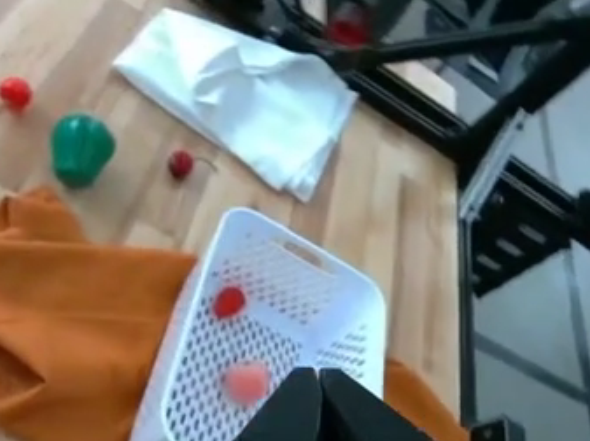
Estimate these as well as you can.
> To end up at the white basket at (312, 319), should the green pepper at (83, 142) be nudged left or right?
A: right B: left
A
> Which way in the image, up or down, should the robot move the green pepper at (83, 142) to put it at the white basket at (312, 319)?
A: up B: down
B
